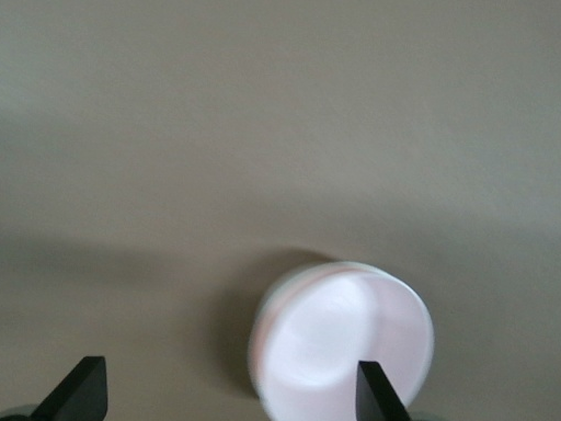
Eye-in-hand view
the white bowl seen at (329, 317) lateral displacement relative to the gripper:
Right by 2.3 inches
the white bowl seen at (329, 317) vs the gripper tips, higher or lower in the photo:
Higher
